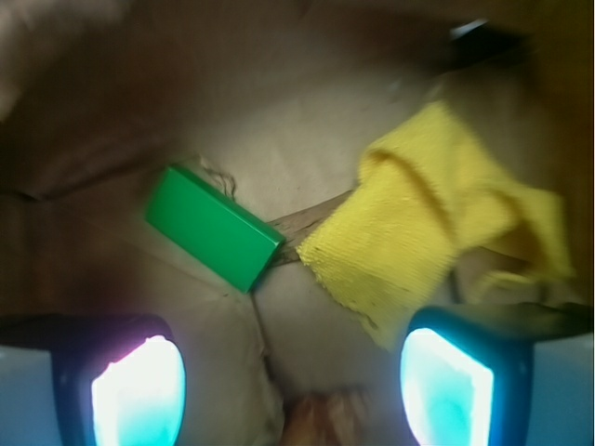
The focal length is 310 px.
Prompt: Which side of the image would the yellow cloth seen at (432, 199) move toward on its way to the green rectangular block seen at (189, 211), the left or the right?
(a) right
(b) left
Response: b

Prompt: Do you think the green rectangular block seen at (189, 211) is narrow enough for the gripper fingers if they open to 5 cm?
(a) No
(b) Yes
Response: b

